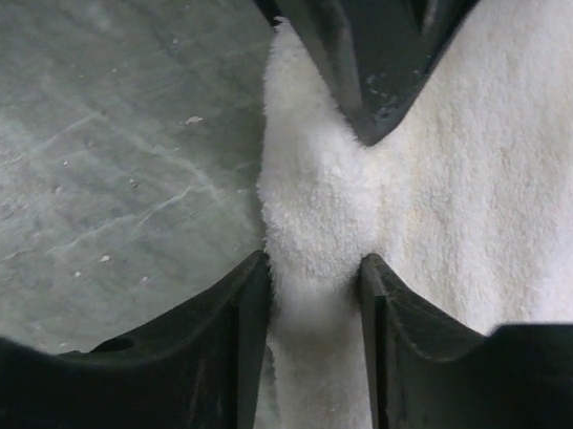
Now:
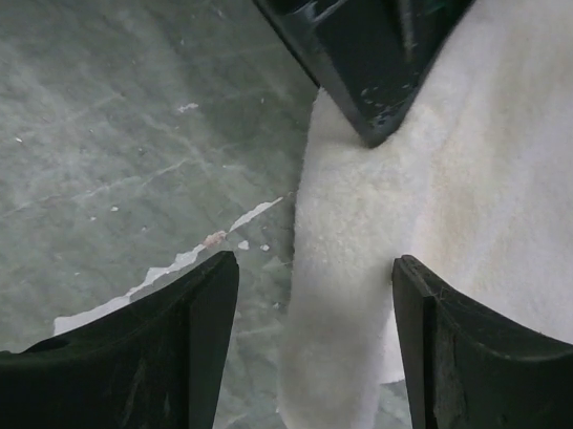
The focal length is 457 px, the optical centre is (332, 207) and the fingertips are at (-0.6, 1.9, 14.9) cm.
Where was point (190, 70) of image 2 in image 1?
[188, 76]
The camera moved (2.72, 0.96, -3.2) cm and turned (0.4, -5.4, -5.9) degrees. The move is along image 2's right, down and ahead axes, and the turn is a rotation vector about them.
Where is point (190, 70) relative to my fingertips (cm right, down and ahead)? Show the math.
In image 1: (188, 76)
Lens distortion: small
Corrected for the turn = (188, 76) rotated by (-0.4, 5.4, 5.9) degrees = (248, 71)
Parallax in x = 248 - 190 = 58 px
Pixels from centre = 248 - 332 = -84 px
Depth = (focal length * move right - pixels from centre * move ahead) / parallax = (457 * 2.72 - (-84) * (-3.2)) / 58 = (1243.04 - 268.8) / 58 = 974.24 / 58 = 16.8 cm
Right of the camera = (x - centre x) * depth / focal length = (190 - 332) * 16.8 / 457 = -5.2 cm
Down from the camera = (y - centre y) * depth / focal length = (70 - 207) * 16.8 / 457 = -5.0 cm
Offset = (right, down, depth) - fingertips = (-5.2, -5.0, 16.8) - (-0.6, 1.9, 14.9) = (-4.6, -6.9, 1.9) cm
Between the fingers? no
